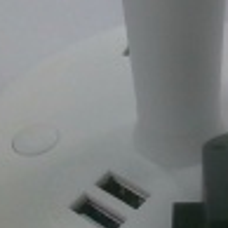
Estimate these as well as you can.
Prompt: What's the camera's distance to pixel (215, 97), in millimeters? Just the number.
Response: 103

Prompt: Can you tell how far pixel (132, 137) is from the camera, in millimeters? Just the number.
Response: 133

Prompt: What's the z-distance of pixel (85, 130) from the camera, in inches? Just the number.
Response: 5.4

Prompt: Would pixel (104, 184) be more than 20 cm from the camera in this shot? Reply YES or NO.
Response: NO

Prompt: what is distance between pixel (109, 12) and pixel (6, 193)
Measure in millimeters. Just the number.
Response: 133

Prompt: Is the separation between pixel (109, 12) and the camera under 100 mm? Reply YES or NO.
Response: NO

